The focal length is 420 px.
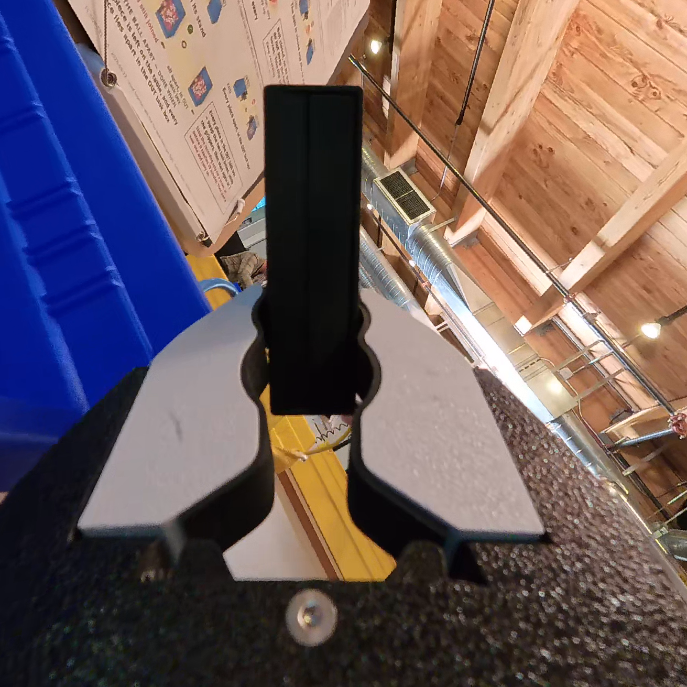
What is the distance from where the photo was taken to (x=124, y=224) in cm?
15.8

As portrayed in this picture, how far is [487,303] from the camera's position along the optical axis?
4161 millimetres

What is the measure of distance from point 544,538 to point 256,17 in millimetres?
474

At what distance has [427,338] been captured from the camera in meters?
0.105

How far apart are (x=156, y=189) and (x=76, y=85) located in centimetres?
20.2

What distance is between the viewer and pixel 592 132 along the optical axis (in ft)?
9.910

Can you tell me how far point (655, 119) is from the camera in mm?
2625

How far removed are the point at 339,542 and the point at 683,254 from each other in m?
3.242

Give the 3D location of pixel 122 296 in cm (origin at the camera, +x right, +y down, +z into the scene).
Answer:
(-8.1, -1.7, 14.7)

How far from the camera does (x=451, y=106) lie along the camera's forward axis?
4142 mm

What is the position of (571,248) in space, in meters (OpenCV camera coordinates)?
(1.950, -0.847, 3.800)

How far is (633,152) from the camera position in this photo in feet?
9.389

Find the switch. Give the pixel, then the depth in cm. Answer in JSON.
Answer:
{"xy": [312, 205], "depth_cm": 10.3}

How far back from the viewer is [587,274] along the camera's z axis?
3.325 m

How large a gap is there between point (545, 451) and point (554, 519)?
14 mm

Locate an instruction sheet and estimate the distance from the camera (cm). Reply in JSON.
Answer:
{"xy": [235, 4], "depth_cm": 34.8}
